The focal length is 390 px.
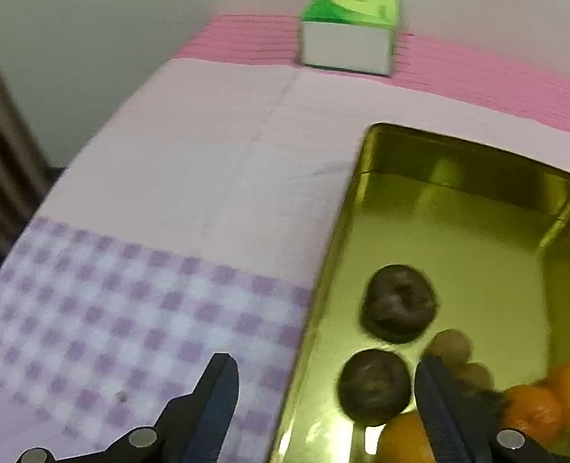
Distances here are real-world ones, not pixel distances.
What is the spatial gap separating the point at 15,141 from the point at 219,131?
0.842 metres

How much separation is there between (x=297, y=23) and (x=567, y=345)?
46.6 centimetres

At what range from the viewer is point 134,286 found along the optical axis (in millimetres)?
238

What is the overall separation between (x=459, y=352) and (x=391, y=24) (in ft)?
0.995

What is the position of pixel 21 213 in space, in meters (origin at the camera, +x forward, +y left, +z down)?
(0.903, 0.739, -0.065)

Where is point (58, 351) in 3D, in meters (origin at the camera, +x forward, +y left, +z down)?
(0.214, 0.150, 0.074)

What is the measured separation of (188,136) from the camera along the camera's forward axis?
0.325 metres

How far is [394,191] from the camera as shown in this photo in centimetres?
27.2

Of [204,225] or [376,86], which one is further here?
[376,86]

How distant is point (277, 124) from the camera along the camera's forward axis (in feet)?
1.069

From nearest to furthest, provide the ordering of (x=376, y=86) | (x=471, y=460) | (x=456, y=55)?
(x=471, y=460), (x=376, y=86), (x=456, y=55)

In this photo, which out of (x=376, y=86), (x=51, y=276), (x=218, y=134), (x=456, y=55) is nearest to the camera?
(x=51, y=276)

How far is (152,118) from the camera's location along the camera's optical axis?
1.141ft

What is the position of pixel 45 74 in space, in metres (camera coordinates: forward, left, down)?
(0.690, 0.533, -0.351)

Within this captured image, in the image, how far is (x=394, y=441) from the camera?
0.487 feet

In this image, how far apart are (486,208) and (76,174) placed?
0.340 m

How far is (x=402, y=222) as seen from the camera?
0.837 feet

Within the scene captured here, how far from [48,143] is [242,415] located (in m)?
0.999

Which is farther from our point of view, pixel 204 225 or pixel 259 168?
pixel 259 168

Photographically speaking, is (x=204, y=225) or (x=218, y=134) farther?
(x=218, y=134)

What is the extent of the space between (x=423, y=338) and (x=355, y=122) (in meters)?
0.196

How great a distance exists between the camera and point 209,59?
413mm

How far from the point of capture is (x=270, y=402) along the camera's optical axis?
19.0 cm
